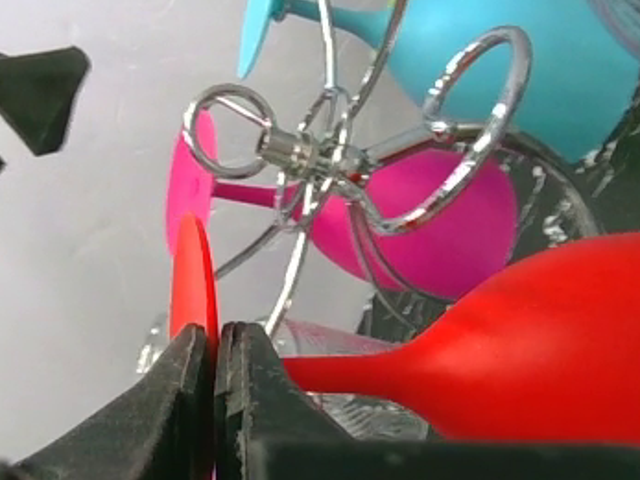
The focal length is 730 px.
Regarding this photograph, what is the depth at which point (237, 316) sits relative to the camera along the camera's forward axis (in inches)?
33.54

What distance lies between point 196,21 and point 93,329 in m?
0.355

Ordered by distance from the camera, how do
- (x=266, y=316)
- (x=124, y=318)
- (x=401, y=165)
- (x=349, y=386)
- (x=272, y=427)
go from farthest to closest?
(x=266, y=316), (x=124, y=318), (x=401, y=165), (x=349, y=386), (x=272, y=427)

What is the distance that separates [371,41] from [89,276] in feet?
1.763

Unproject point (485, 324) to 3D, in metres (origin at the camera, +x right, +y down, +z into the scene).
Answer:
(0.039, 0.020, 0.178)

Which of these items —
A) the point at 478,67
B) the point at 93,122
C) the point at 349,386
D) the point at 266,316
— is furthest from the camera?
the point at 266,316

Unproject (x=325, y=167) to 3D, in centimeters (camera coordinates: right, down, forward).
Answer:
(0.2, -2.6, 26.3)

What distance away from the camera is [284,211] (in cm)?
27.8

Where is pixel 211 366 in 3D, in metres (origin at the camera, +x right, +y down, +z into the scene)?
(-0.021, 0.024, 0.136)

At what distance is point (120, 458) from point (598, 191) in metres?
0.576

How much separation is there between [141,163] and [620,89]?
54.9 cm

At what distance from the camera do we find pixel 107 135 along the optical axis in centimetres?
75.8

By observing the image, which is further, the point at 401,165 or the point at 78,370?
the point at 78,370

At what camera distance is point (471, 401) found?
0.171m

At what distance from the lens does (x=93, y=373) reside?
800 millimetres

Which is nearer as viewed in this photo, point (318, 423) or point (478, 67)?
point (318, 423)

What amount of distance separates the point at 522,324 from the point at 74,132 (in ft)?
2.175

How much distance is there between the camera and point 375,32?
13.11 inches

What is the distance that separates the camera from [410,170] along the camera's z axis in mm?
382

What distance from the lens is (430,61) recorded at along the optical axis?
33.1cm

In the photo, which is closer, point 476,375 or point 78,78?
point 476,375

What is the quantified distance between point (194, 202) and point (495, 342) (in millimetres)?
204

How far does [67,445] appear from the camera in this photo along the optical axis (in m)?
0.080
